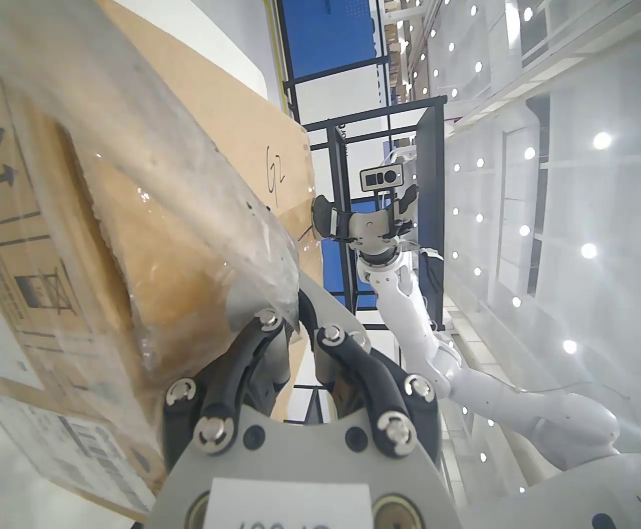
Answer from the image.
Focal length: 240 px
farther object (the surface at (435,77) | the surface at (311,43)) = surface at (435,77)
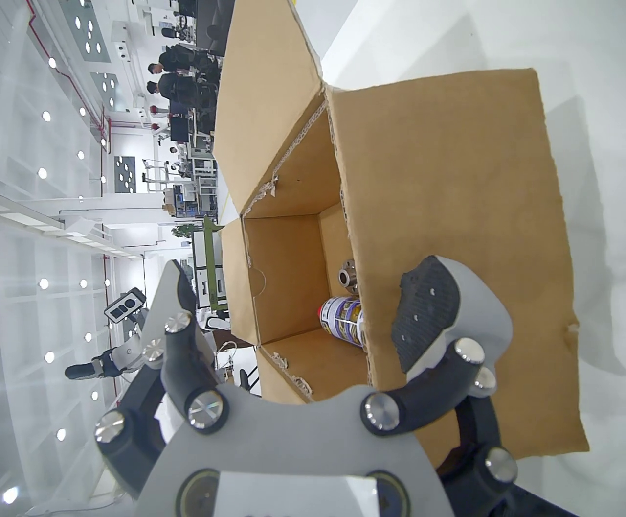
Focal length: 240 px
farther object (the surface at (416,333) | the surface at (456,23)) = surface at (456,23)
